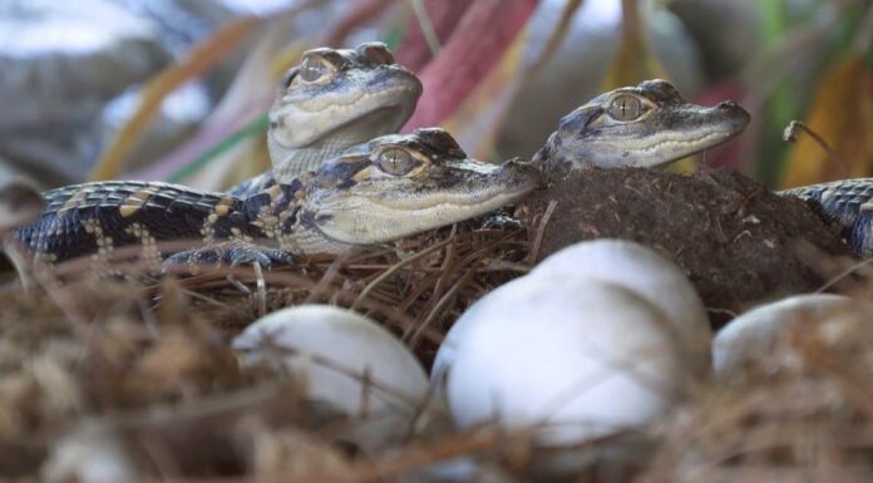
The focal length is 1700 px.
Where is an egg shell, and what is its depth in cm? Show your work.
Position in the image: (562, 360)
Edge pixels: (442, 358), (680, 358)
Span in pixels = 680 - 442 = 238 px
True span: about 4.2 cm
Distance = focal length * true span / span in pixels = 1700 * 4.2 / 238 = 30.0 cm
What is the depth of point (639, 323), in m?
0.301
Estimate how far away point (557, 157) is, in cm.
43.3
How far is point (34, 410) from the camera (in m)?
0.278
